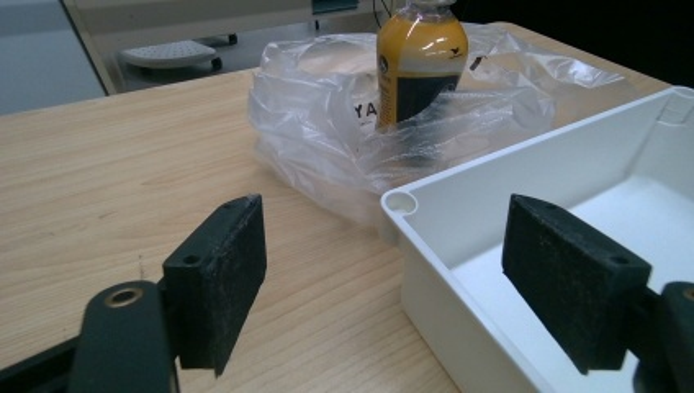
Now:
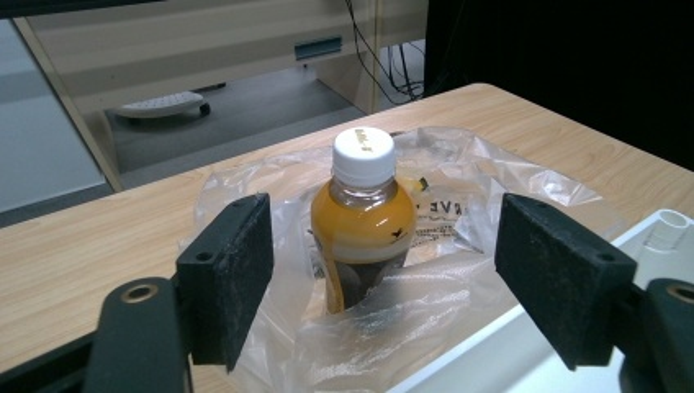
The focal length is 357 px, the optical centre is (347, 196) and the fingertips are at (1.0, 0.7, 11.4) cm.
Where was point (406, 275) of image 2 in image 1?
[458, 93]
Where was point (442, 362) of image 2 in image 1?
[487, 158]
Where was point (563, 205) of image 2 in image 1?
[586, 87]
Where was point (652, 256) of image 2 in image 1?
[663, 130]
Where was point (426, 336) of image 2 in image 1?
[476, 136]
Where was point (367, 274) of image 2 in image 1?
[424, 89]
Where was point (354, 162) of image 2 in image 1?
out of view
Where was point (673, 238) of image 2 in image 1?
[685, 110]
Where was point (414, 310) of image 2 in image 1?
[464, 119]
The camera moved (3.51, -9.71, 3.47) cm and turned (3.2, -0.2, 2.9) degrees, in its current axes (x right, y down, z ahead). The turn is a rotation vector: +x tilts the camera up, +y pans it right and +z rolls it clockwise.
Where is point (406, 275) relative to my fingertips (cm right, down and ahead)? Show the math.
Match in image 1: (458, 93)
Lens distortion: small
Without the rotation = (458, 93) rotated by (-3.2, 0.2, -2.9) degrees = (453, 109)
Disparity in y = 109 - 275 = -166 px
Pixels from centre = 109 - 196 = -87 px
Depth = (focal length × move down - pixels from centre × move ahead) / disparity = (357 × (-9.71) - (-87) × 3.47) / (-166) = (-3466.47 - (-301.89)) / (-166) = -3164.58 / (-166) = 19.1 cm
Right of the camera = (x - centre x) × depth / focal length = (406 - 347) × 19.1 / 357 = 3.2 cm
Down from the camera = (y - centre y) × depth / focal length = (275 - 196) × 19.1 / 357 = 4.2 cm
From the fingertips = (right, down, depth) - fingertips = (3.2, 4.2, 19.1) - (1.0, 0.7, 11.4) = (2.2, 3.5, 7.7) cm
Would the fingertips close on that exact spot? no
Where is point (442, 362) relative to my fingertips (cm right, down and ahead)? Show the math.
Match in image 1: (487, 158)
Lens distortion: small
Without the rotation = (487, 158) rotated by (-3.2, 0.2, -2.9) degrees = (486, 171)
Disparity in y = 171 - 362 = -191 px
Pixels from centre = 171 - 196 = -25 px
Depth = (focal length × move down - pixels from centre × move ahead) / disparity = (357 × (-9.71) - (-25) × 3.47) / (-191) = (-3466.47 - (-86.75)) / (-191) = -3379.72 / (-191) = 17.7 cm
Right of the camera = (x - centre x) × depth / focal length = (442 - 347) × 17.7 / 357 = 4.7 cm
Down from the camera = (y - centre y) × depth / focal length = (362 - 196) × 17.7 / 357 = 8.2 cm
From the fingertips = (right, down, depth) - fingertips = (4.7, 8.2, 17.7) - (1.0, 0.7, 11.4) = (3.7, 7.5, 6.3) cm
Would the fingertips close on that exact spot? no
